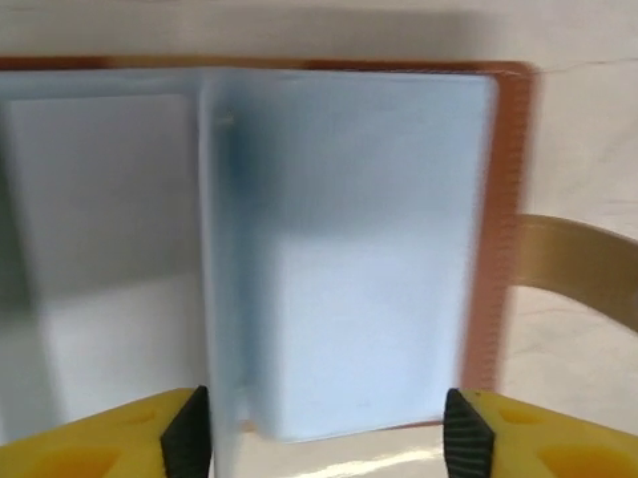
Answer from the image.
| the surface at (476,247) depth value | 14.0 cm |
| the surface at (346,373) depth estimate | 14.0 cm |
| deeper of the surface at (283,108) and the surface at (339,472) | the surface at (339,472) |
